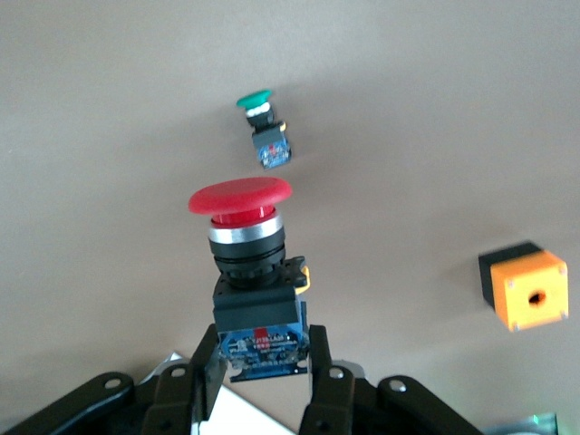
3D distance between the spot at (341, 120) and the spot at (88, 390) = 34.7 centimeters.
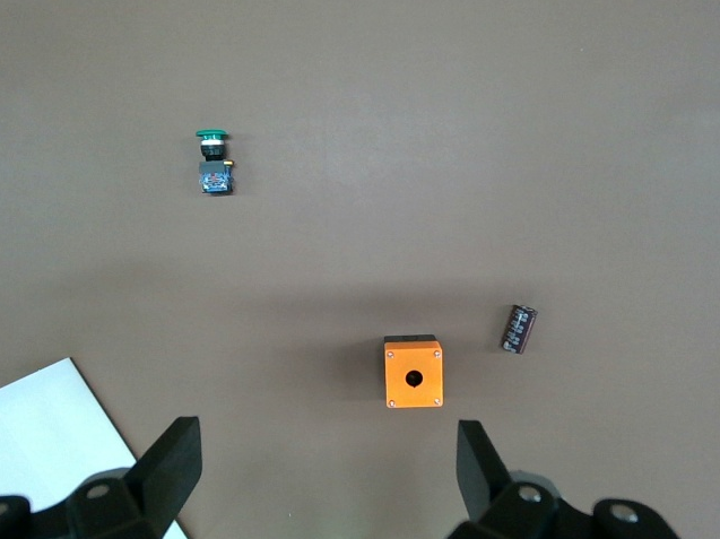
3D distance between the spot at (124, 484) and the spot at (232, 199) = 51.3 centimeters.
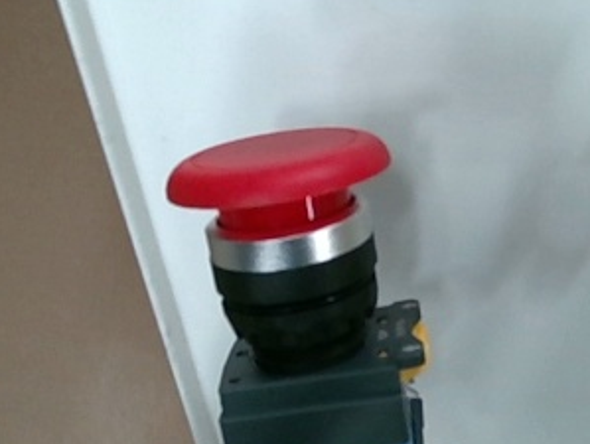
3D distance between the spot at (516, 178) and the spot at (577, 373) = 6.8 centimeters.
